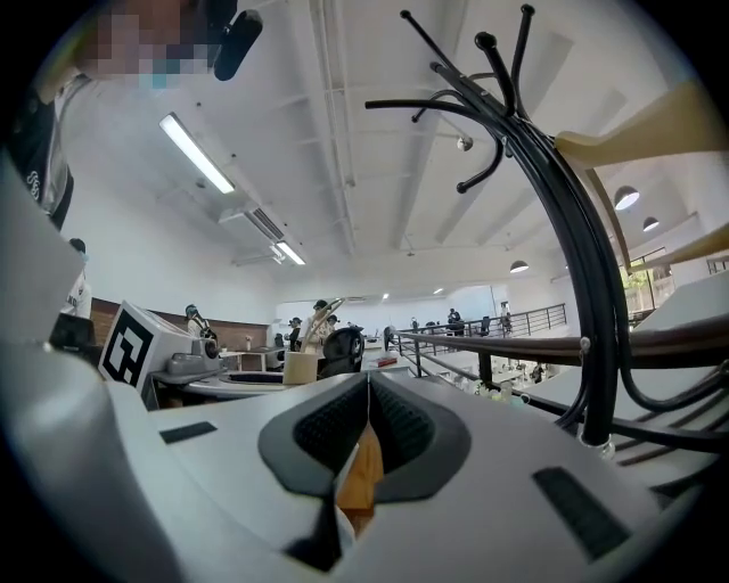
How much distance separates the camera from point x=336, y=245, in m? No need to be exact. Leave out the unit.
4.40

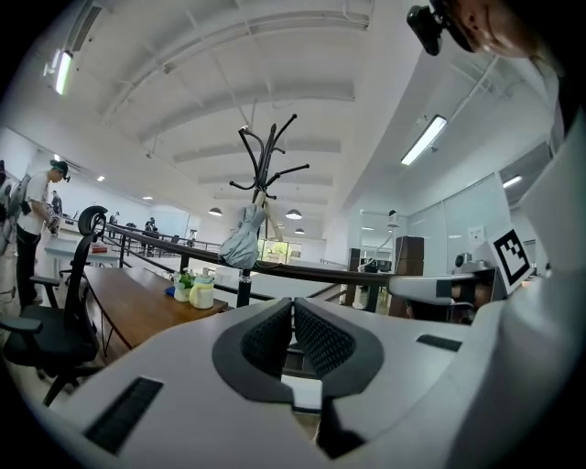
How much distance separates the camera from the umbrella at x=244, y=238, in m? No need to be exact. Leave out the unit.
0.42

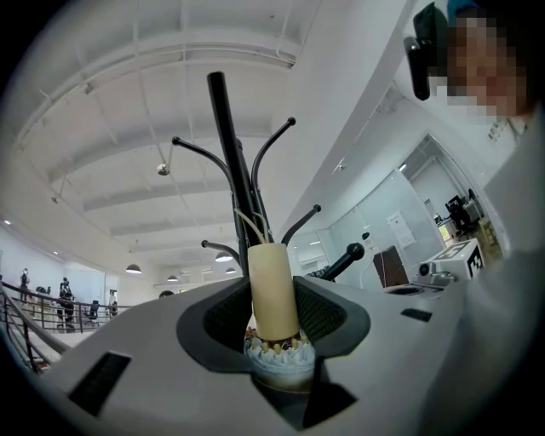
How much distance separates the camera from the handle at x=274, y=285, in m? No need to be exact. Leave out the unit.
0.09

